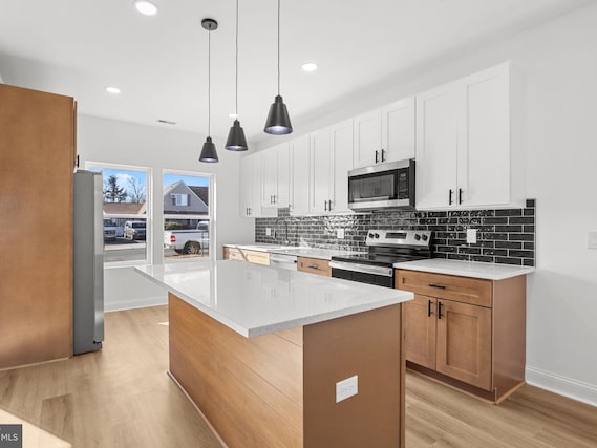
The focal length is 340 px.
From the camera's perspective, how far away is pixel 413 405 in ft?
7.70

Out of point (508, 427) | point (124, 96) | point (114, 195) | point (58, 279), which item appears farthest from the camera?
point (114, 195)

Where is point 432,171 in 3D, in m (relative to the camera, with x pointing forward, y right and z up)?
(2.99, 1.14, 0.45)

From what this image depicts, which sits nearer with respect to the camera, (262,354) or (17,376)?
(262,354)

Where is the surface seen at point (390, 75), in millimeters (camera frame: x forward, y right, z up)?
(3458, 911, 1478)

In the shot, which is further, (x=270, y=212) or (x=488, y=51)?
(x=270, y=212)

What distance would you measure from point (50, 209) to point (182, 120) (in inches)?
90.9

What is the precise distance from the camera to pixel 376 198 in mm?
3403

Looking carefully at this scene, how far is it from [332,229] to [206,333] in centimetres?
268

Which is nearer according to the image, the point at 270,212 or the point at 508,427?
the point at 508,427

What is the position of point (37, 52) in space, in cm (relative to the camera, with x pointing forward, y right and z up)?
(288, -225, 147)

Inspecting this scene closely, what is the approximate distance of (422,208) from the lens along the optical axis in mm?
3100

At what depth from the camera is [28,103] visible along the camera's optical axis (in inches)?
112

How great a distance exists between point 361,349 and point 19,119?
3254 mm

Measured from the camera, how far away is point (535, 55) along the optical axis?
8.79 ft

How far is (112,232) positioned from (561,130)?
5176 millimetres

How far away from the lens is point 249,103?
13.7 ft

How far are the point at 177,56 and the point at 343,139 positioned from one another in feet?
6.09

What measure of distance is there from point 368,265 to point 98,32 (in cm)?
290

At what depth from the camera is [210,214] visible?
573 centimetres

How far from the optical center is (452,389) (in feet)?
8.50

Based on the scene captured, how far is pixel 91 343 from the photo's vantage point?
321 cm

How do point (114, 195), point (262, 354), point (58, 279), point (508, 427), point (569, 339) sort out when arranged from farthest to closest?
point (114, 195), point (58, 279), point (569, 339), point (508, 427), point (262, 354)
